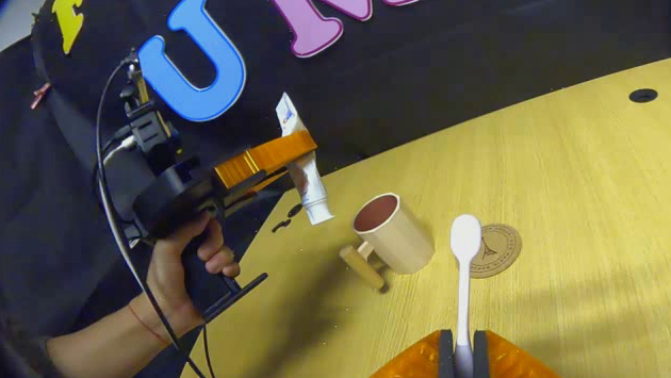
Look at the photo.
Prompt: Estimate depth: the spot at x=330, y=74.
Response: 0.675 m.

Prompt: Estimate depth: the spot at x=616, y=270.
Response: 0.242 m.

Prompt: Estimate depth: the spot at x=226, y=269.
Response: 0.292 m.

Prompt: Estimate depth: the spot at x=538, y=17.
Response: 0.470 m.

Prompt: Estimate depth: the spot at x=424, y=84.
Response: 0.648 m.

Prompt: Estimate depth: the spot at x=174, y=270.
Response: 0.260 m.

